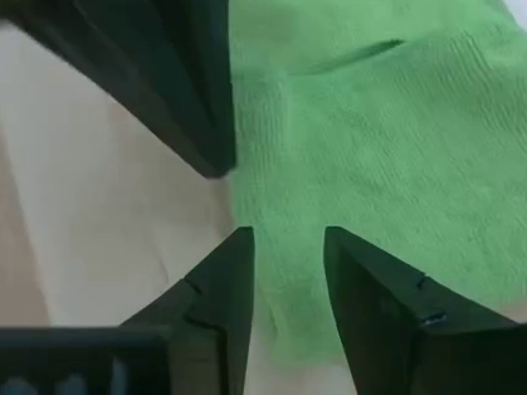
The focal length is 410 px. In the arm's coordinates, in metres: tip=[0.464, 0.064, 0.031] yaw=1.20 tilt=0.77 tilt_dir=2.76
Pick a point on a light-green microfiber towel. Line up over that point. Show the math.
Light-green microfiber towel: at (432, 142)
Where the gripper would land: (279, 264)
Gap right in the image ≈ 0.063 m
Gap up in the image ≈ 0.049 m
Image right, in the arm's axes = (cos(yaw), sin(yaw)) = (cos(1.20), sin(1.20)) = (0.362, 0.932)
Image up, in the arm's axes = (-sin(yaw), cos(yaw)) = (-0.932, 0.362)
Move = gap right · image right + gap up · image up = 0.063 · (0.362, 0.932) + 0.049 · (-0.932, 0.362) = (-0.023, 0.076) m
Goal = tip + move = (0.464, 0.064) + (-0.023, 0.076) = (0.441, 0.140) m
Length of the move = √((-0.023)² + 0.076²) = 0.079 m
Lined up already (within 0.02 m)? 0.079 ≥ 0.02, so no
